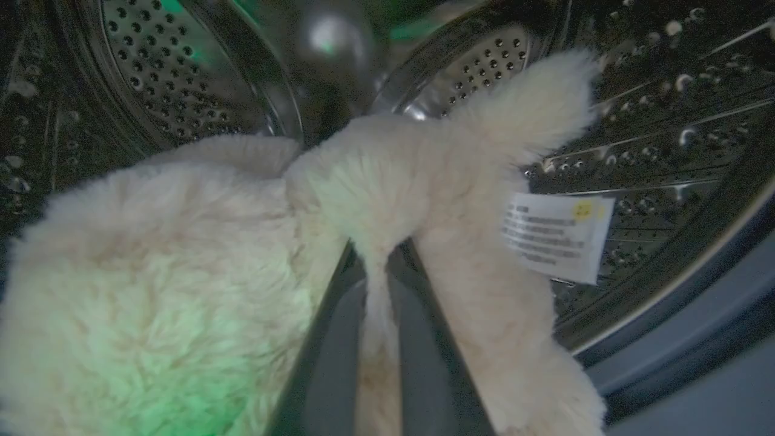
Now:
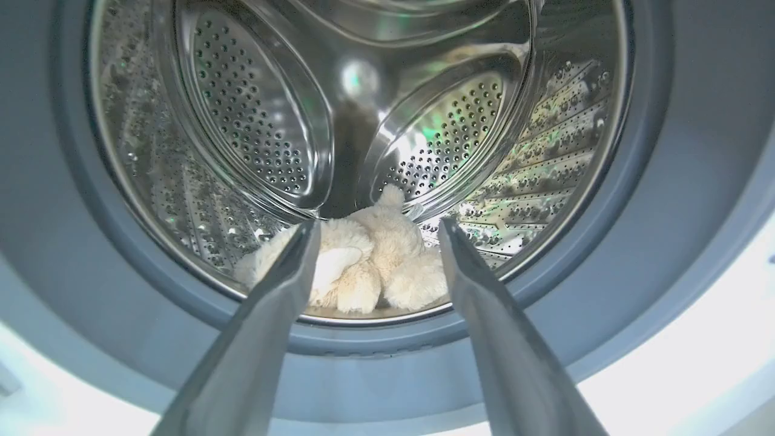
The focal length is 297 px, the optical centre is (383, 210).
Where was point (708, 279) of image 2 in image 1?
out of view
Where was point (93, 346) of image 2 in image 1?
out of view
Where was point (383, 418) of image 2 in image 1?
out of view
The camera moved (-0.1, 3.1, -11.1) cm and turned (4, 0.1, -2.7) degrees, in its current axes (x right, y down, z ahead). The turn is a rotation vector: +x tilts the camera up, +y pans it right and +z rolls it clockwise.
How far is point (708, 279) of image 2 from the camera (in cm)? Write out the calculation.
In image 1: out of view, so can't triangulate
Depth ≈ 12.9 cm
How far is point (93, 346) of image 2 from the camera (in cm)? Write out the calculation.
In image 1: out of view, so can't triangulate
Depth ≈ 12.4 cm
